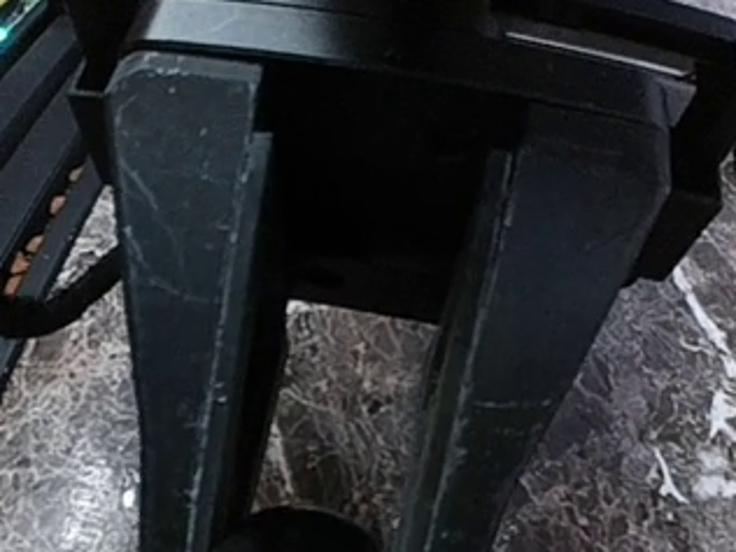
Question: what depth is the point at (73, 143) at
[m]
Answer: Somewhere near 0.279 m.

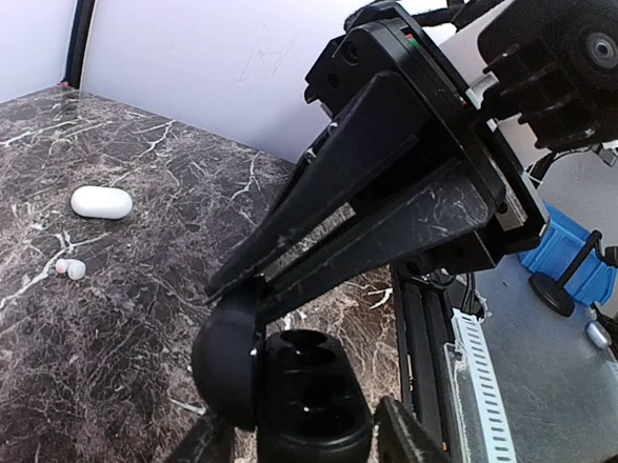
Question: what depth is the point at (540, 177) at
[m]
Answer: Somewhere near 0.634 m.

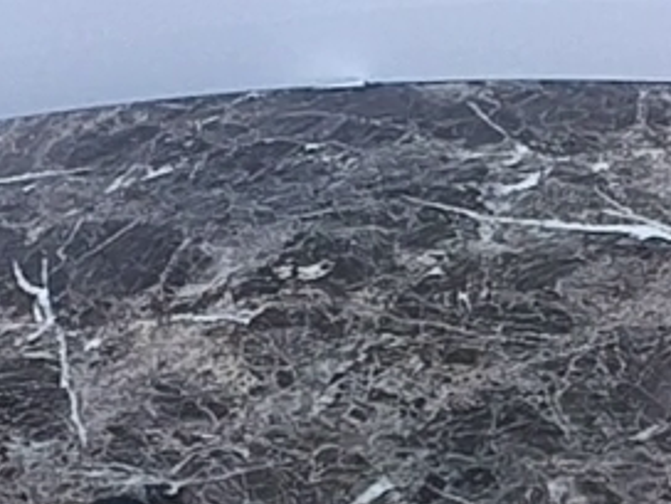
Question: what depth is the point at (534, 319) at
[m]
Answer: Somewhere near 0.323 m.

